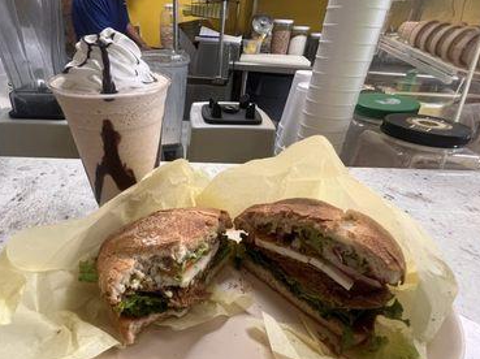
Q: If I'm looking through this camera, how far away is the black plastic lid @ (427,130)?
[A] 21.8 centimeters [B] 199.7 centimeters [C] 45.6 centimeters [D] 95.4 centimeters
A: C
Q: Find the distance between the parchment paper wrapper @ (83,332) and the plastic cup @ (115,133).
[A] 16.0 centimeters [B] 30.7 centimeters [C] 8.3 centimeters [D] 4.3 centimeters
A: A
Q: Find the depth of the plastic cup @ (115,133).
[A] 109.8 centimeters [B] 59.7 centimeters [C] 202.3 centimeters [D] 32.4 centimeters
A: D
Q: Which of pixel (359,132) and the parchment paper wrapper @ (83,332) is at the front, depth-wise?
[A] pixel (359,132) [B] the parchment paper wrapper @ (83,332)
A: B
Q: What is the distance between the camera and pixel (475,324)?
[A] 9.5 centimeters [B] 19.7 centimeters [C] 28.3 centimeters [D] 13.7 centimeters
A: C
